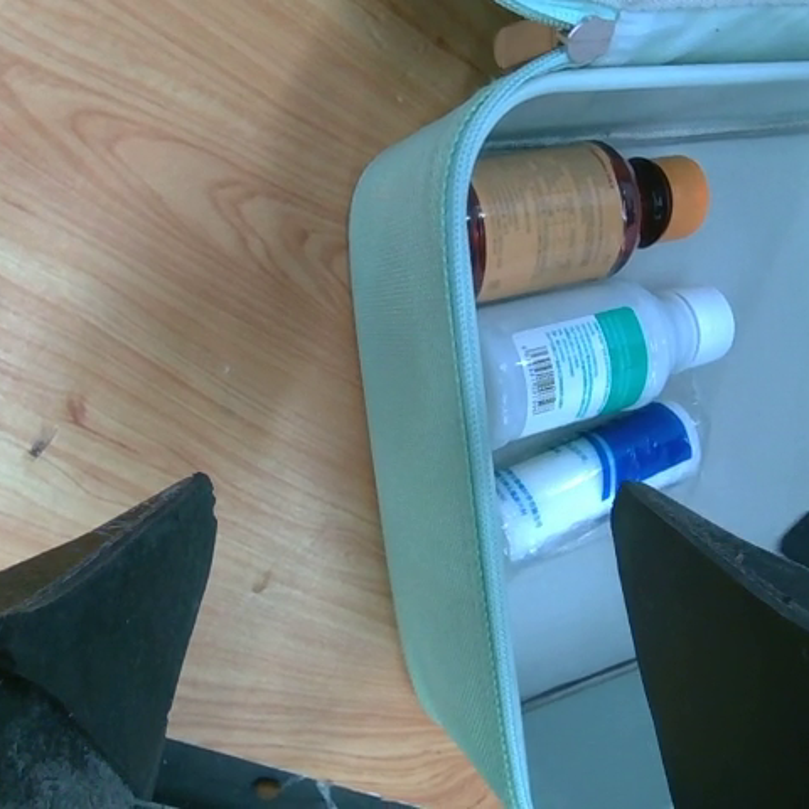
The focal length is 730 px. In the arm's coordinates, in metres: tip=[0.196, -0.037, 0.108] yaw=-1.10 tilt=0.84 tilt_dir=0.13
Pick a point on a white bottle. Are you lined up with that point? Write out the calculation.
White bottle: pixel (587, 346)
Where the gripper would land if lowered vertically: (302, 430)
Error right in the picture ≈ 0.076 m
Error up in the picture ≈ 0.030 m
Picture right, in the arm's axes = (cos(yaw), sin(yaw)) = (cos(-1.10), sin(-1.10)) = (0.454, -0.891)
Picture up, in the arm's axes = (-sin(yaw), cos(yaw)) = (0.891, 0.454)
Move = error right × picture right + error up × picture up = 0.076 × (0.454, -0.891) + 0.030 × (0.891, 0.454) = (0.061, -0.054) m
Target = tip + move = (0.196, -0.037) + (0.061, -0.054) = (0.257, -0.091) m
Length of the move = √(0.061² + (-0.054)²) = 0.081 m
Lined up (within 0.02 m)? 0.081 ≥ 0.02, so no
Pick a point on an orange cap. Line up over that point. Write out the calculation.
Orange cap: pixel (686, 177)
Where the gripper would land if lowered vertically: (302, 430)
Error right in the picture ≈ 0.118 m
Error up in the picture ≈ 0.086 m
Picture right, in the arm's axes = (cos(yaw), sin(yaw)) = (cos(-1.10), sin(-1.10)) = (0.454, -0.891)
Picture up, in the arm's axes = (-sin(yaw), cos(yaw)) = (0.891, 0.454)
Move = error right × picture right + error up × picture up = 0.118 × (0.454, -0.891) + 0.086 × (0.891, 0.454) = (0.130, -0.066) m
Target = tip + move = (0.196, -0.037) + (0.130, -0.066) = (0.326, -0.103) m
Length of the move = √(0.130² + (-0.066)²) = 0.146 m
Lined up already (within 0.02 m)? 0.146 ≥ 0.02, so no
